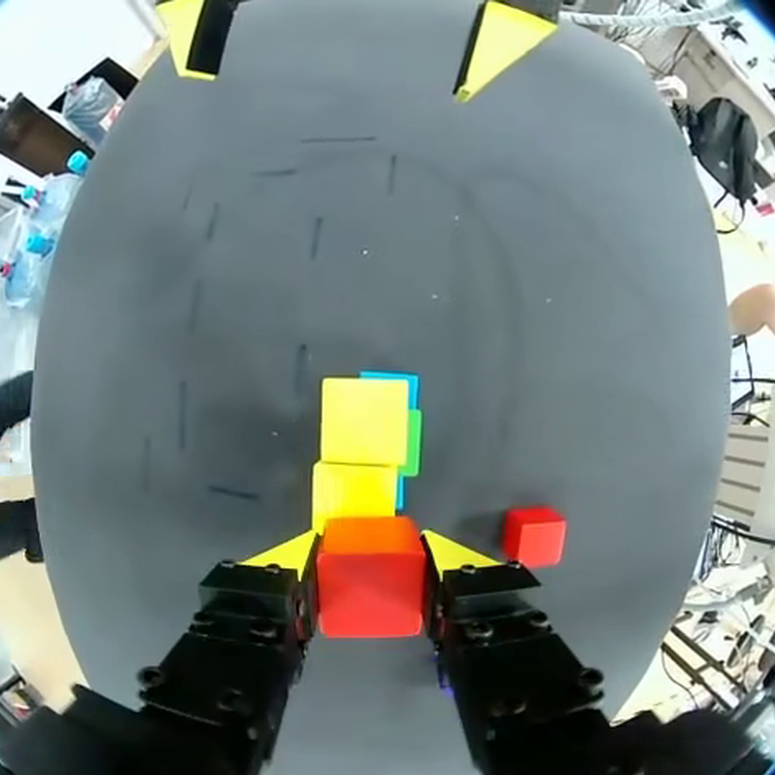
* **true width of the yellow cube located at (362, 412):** 3.1 centimeters
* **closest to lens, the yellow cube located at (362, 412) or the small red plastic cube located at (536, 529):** the yellow cube
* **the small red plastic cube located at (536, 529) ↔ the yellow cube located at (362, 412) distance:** 13.3 centimeters
